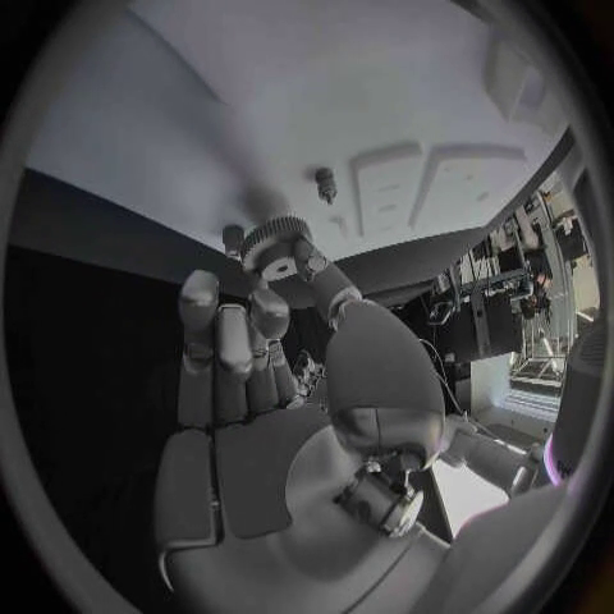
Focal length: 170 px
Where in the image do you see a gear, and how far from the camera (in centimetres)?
column 275, row 242, 12.1 centimetres
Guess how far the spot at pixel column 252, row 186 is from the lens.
Approx. 11.4 centimetres
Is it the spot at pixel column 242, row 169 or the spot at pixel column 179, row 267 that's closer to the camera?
The spot at pixel column 242, row 169
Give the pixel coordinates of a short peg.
column 328, row 186
